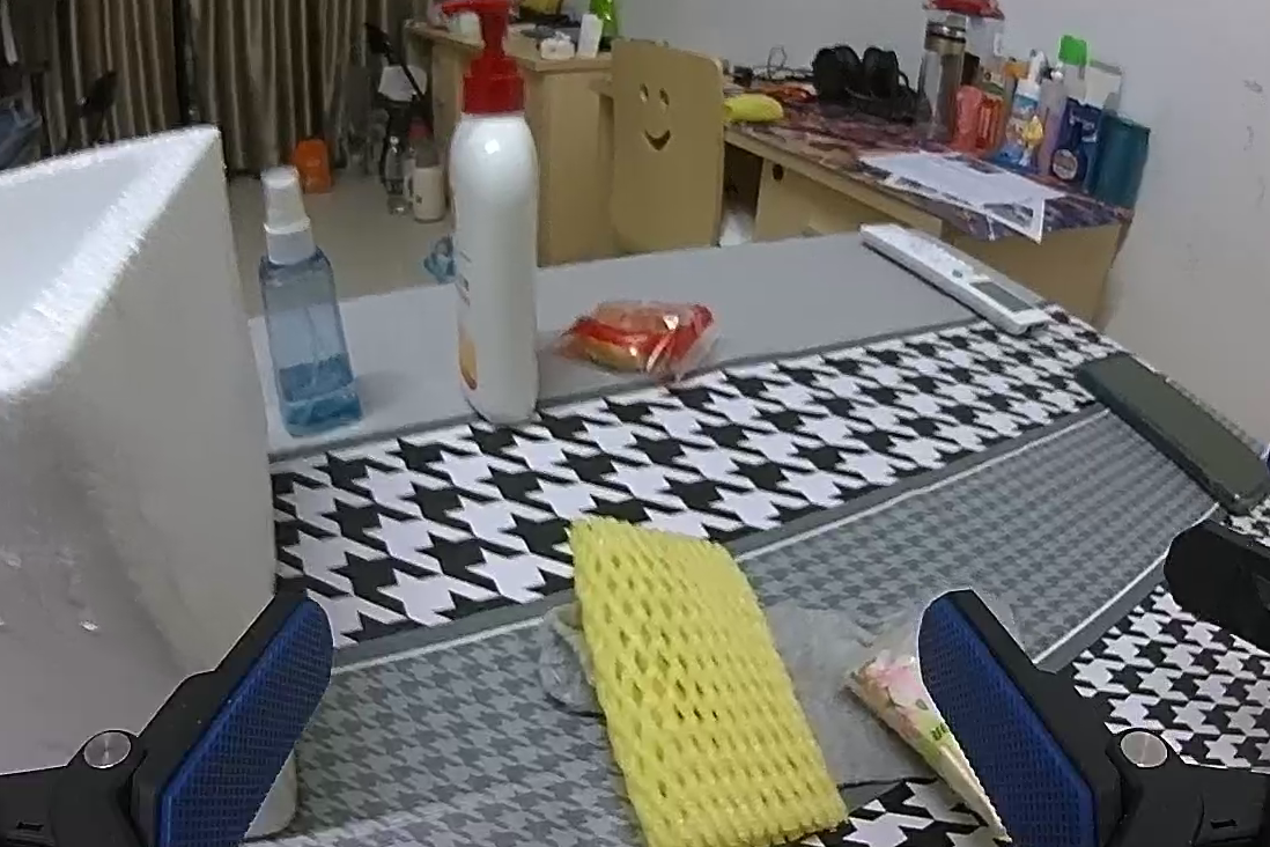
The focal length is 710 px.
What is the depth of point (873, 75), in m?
1.243
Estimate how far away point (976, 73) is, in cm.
109.5
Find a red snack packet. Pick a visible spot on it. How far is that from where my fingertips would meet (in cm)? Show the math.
Where the fingertips would meet: pixel (621, 574), depth ≈ 13.1 cm
Red snack packet: pixel (627, 332), depth ≈ 39.3 cm
Forward = object depth − fingertip depth = 39.3 − 13.1 = 26.2 cm
Right of the fingertips ≈ 0.3 cm
Down from the fingertips ≈ -6.6 cm
Total distance = √(forward² + right² + down²) = √(26.2² + 0.3² + (-6.6)²) = 27.0 cm
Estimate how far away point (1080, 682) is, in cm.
22.3
